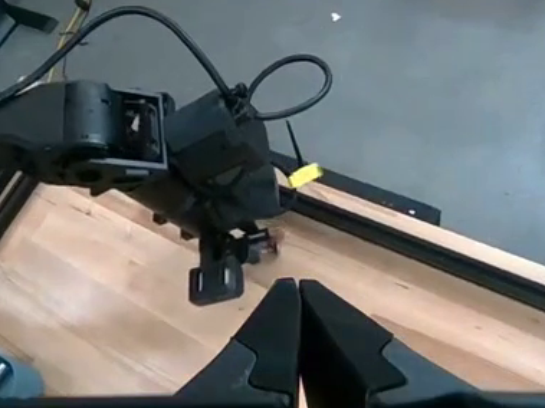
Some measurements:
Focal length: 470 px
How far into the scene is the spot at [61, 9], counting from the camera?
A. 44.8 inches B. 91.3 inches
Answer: B.
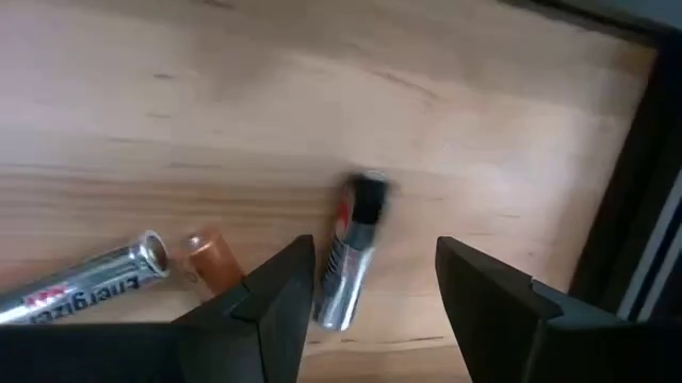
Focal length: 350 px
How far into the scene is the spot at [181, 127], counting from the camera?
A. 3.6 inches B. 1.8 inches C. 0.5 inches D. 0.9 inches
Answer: A.
